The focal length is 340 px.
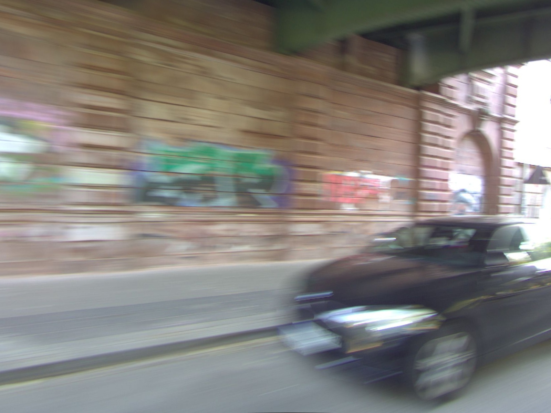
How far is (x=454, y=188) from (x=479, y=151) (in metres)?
1.83

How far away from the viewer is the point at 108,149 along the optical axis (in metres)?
6.02

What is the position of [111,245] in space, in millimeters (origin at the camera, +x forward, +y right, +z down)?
(5967, -2815, 653)

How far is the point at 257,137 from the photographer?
7.34m

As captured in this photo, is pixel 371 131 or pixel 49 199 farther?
pixel 371 131

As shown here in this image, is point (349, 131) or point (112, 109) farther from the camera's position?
point (349, 131)

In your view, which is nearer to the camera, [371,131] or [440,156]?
[371,131]

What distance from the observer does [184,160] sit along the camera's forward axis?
21.9ft

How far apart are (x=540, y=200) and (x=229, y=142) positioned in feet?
45.8

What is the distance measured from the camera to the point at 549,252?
393 centimetres

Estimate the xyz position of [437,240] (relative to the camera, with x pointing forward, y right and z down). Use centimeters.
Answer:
(457, 224, 46)

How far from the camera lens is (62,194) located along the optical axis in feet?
19.2

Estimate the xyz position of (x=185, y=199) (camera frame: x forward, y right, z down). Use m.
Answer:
(6.74, -1.75, -0.12)

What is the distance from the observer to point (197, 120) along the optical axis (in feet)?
22.3

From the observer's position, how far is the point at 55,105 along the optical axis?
18.8 feet

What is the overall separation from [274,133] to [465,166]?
24.9ft

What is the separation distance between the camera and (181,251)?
6668 mm

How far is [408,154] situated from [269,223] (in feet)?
15.5

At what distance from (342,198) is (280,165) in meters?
1.93

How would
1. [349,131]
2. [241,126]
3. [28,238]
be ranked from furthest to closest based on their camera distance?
1. [349,131]
2. [241,126]
3. [28,238]

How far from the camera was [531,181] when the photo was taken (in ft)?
38.2

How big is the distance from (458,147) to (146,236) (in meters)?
10.0

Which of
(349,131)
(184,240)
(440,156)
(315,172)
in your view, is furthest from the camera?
(440,156)
